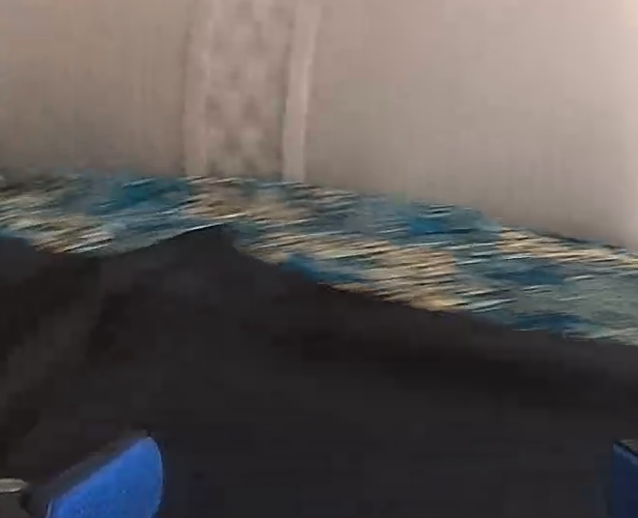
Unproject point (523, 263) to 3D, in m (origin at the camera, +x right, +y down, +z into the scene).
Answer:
(0.114, 0.002, 0.394)

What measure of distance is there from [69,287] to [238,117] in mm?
265

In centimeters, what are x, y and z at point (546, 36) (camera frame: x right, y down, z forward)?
(15.8, -15.8, 47.6)

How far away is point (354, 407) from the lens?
0.229m

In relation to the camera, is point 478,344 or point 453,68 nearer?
point 478,344

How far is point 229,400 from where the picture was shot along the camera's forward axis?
0.236m

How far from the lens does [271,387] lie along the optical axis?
0.786 ft

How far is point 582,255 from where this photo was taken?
0.417 meters

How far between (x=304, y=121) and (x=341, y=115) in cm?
2.8

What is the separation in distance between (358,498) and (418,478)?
1.9 cm

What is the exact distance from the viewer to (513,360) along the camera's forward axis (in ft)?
0.792

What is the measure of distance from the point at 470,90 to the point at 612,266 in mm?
167

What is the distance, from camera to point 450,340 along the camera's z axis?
0.822 ft

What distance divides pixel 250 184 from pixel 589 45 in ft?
0.868

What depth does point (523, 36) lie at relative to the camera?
0.480 m

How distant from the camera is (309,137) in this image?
52.1 cm

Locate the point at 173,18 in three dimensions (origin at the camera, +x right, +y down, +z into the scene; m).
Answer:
(-0.118, -0.190, 0.547)

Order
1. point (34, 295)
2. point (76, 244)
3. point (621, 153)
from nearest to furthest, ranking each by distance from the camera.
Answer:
point (34, 295) < point (76, 244) < point (621, 153)

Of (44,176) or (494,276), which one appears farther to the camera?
(44,176)

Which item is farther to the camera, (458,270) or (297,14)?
(297,14)

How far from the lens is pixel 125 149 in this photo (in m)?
0.573

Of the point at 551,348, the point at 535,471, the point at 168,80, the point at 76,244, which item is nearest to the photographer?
the point at 535,471

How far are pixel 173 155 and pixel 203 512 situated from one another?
1.324ft
